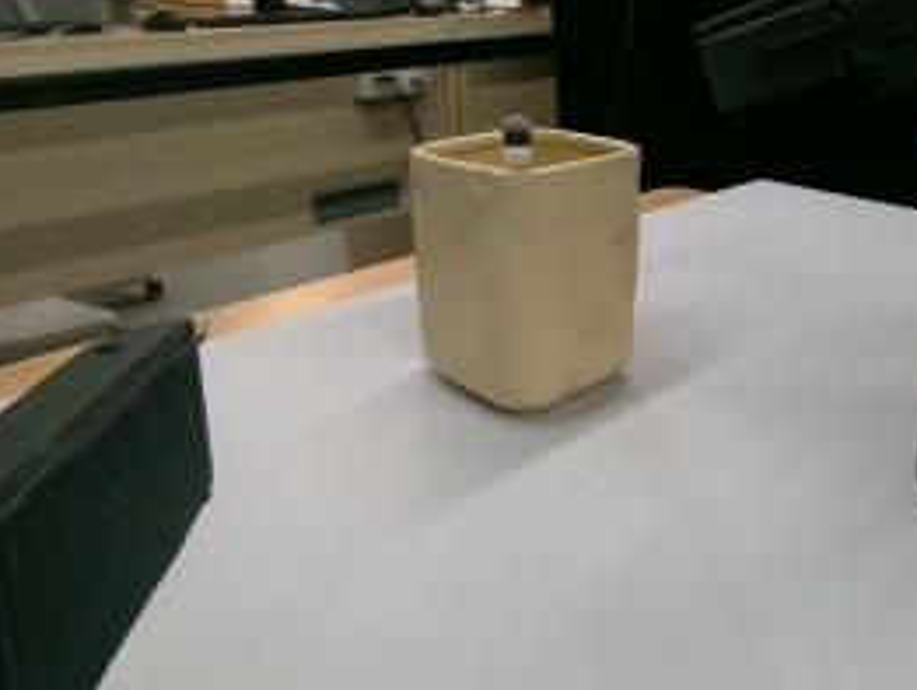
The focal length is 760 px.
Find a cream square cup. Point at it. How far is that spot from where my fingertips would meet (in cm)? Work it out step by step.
Where the fingertips would meet: pixel (545, 351), depth: about 11.4 cm
Cream square cup: pixel (523, 232), depth: about 29.4 cm
Forward = object depth - fingertip depth = 29.4 - 11.4 = 18.0 cm
Right of the fingertips: about 0.7 cm
Down from the fingertips: about -3.4 cm
Total distance = sqrt(forward^2 + right^2 + down^2) = sqrt(18.0^2 + 0.7^2 + (-3.4)^2) = 18.3 cm
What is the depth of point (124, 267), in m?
1.398
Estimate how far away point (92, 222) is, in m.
1.338
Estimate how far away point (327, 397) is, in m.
0.355
